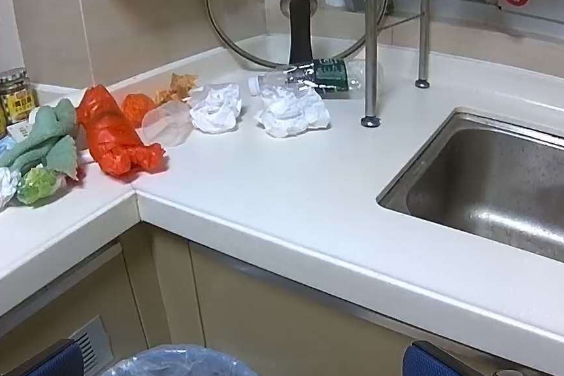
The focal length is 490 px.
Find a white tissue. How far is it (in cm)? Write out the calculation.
Location: (213, 103)
Endpoints: (190, 110), (241, 106)
Size in pixels = √((241 − 190)² + (110 − 106)²) = 51 px
Real size ≈ 7.6 cm
Depth = focal length × real size ÷ size in pixels = 490 × 7.6 ÷ 51 = 73.0 cm
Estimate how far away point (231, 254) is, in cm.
49.8
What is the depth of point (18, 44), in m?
0.804
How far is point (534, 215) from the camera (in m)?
0.700
